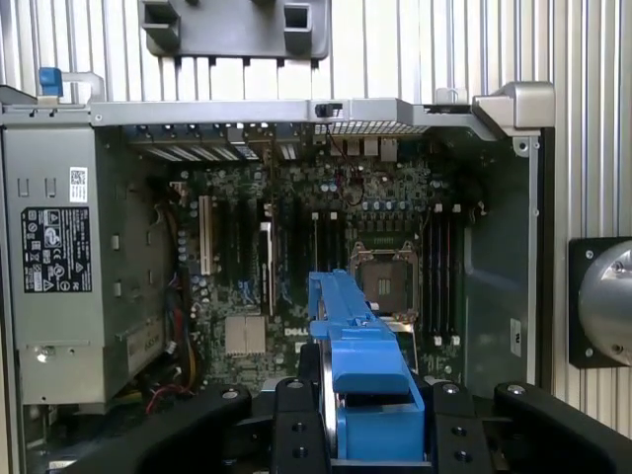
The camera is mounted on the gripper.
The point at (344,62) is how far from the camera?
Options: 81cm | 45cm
45cm
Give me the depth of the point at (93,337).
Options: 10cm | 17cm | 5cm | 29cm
29cm
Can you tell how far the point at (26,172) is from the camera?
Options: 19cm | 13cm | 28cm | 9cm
28cm
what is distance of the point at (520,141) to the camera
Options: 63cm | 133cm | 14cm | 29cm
29cm
